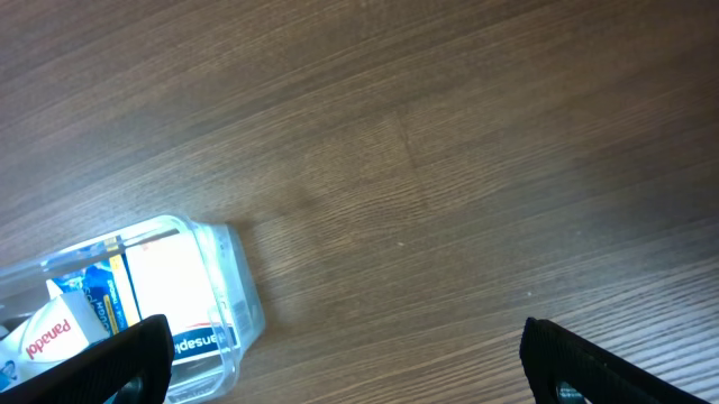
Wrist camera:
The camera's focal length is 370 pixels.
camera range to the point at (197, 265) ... 0.31 meters
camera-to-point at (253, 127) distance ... 0.35 meters
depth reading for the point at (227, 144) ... 0.35 meters
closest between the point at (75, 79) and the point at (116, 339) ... the point at (116, 339)
